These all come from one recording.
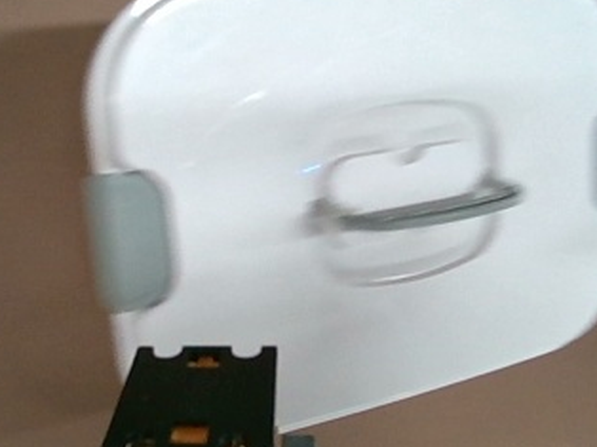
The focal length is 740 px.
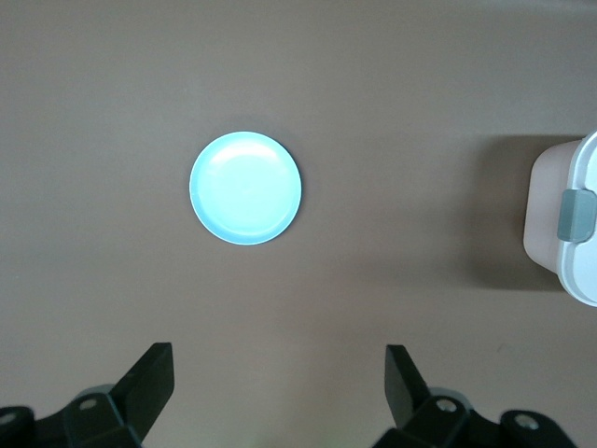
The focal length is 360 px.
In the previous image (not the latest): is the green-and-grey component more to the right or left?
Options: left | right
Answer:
left
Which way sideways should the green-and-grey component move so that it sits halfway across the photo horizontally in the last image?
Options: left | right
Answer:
left
